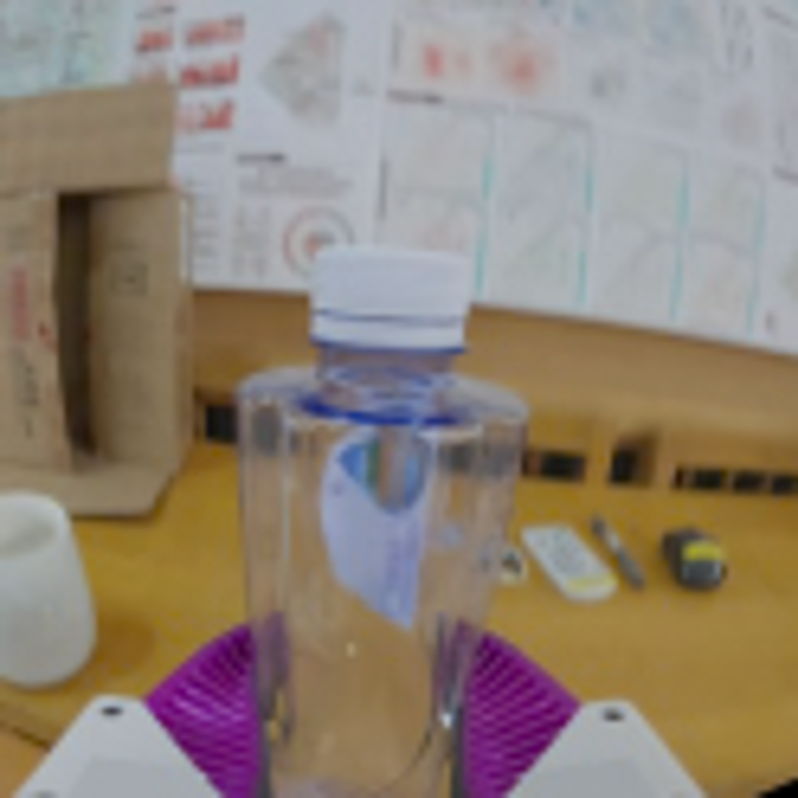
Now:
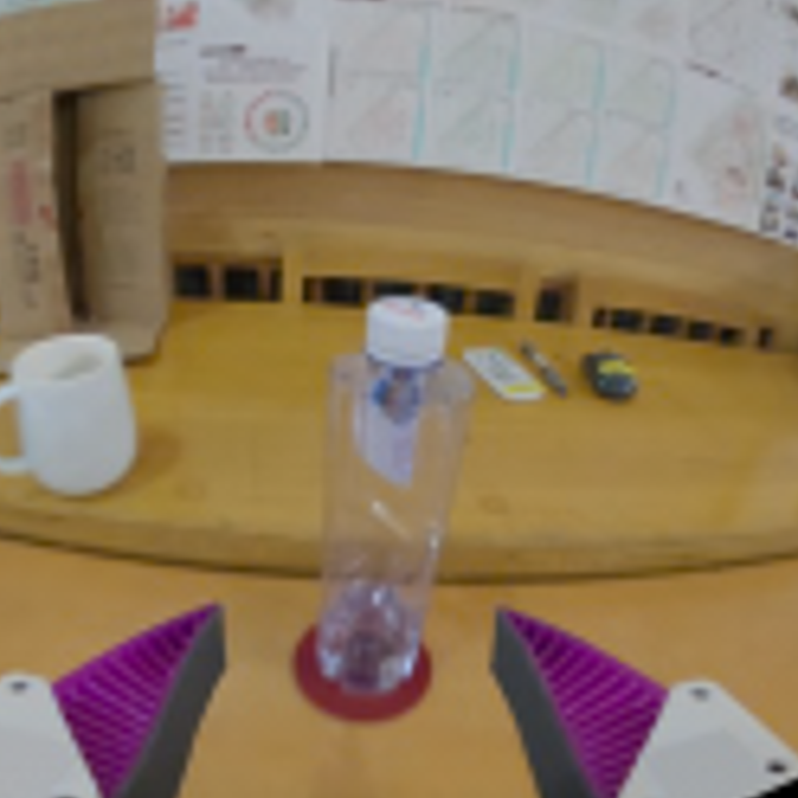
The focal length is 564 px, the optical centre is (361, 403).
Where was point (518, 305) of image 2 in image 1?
[589, 467]
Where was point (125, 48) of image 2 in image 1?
[139, 147]
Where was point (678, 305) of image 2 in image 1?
[764, 457]
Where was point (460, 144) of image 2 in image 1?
[527, 277]
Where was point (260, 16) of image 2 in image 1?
[303, 118]
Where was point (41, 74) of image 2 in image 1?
[48, 170]
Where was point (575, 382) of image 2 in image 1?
[653, 570]
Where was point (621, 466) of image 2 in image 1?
[704, 685]
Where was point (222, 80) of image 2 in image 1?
[258, 193]
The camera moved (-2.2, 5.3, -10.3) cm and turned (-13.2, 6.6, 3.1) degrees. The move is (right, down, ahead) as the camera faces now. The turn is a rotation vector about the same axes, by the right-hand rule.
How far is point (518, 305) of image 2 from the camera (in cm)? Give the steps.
Same point in image 1: (589, 467)
Lens distortion: too large to triangulate
Depth by eye ≈ 77.7 cm
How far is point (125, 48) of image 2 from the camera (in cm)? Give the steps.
Same point in image 1: (139, 147)
Lens distortion: too large to triangulate
Depth by eye ≈ 47.5 cm
